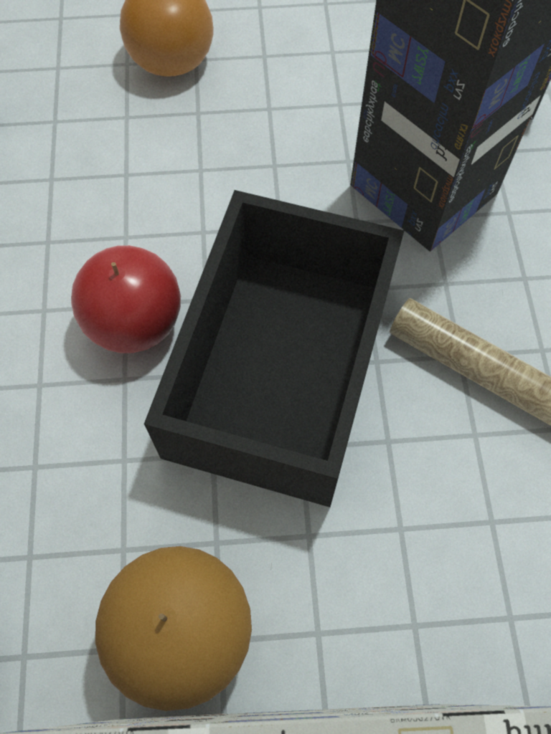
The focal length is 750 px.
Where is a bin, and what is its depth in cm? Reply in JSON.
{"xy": [275, 348], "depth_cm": 46.6}
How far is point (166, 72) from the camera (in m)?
0.538
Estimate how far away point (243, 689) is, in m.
0.389
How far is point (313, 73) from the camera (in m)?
0.563
